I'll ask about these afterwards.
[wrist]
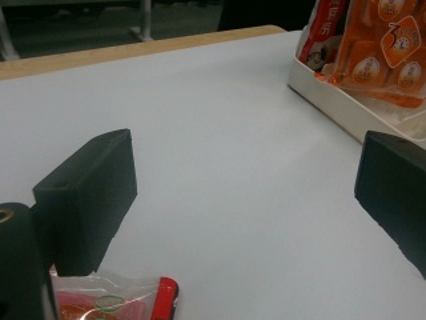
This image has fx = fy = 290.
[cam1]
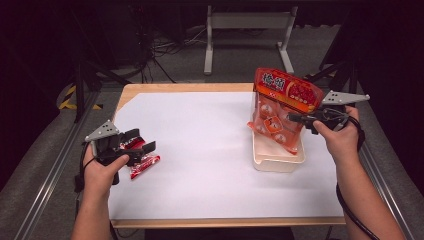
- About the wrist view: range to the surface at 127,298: 7.9 in
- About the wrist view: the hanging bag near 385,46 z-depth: 14.3 in
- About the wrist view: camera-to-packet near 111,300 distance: 7.6 in
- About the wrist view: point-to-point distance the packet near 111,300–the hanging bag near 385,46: 16.3 in
